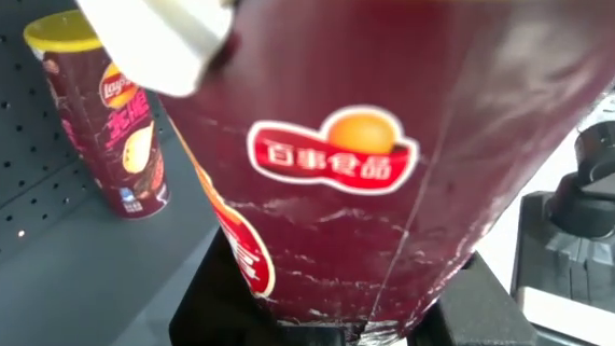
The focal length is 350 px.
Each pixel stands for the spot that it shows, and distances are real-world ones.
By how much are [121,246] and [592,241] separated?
0.605 meters

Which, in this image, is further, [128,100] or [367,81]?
[128,100]

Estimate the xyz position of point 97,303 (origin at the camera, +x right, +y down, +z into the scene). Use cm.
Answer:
(-18.6, 11.6, 30.6)

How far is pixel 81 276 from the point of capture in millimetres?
323

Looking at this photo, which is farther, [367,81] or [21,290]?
[21,290]

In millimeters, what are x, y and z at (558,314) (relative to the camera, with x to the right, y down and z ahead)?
(298, 167, 415)

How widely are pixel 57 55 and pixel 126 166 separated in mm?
114

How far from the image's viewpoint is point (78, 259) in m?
0.335

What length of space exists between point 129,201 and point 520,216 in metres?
0.543

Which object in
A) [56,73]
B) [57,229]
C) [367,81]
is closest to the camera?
[367,81]

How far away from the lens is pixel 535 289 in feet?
1.449

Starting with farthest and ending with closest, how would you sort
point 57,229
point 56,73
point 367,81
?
1. point 57,229
2. point 56,73
3. point 367,81

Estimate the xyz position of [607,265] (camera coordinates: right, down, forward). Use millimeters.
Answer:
(400, 123, 467)

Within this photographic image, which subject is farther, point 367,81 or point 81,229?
point 81,229

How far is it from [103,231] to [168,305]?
0.117 m

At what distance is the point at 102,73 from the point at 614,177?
1.846 ft

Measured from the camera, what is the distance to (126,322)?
29.7cm

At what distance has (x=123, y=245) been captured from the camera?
0.354m

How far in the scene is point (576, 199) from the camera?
47.2cm

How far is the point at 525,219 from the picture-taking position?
53.2 centimetres

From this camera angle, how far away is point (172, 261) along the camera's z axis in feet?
1.141

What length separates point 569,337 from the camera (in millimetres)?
395
